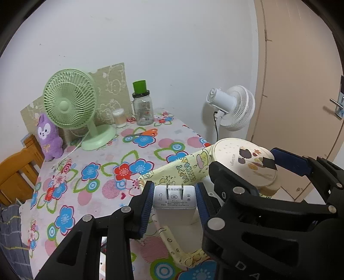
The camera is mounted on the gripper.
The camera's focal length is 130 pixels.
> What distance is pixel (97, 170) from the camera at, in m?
0.358 meters.
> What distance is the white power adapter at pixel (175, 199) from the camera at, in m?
0.113 meters.
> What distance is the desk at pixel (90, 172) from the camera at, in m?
0.356 meters.
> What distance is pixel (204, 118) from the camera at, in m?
0.883 meters.
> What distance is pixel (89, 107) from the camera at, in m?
0.340 meters.
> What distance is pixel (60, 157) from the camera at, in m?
0.427 meters.
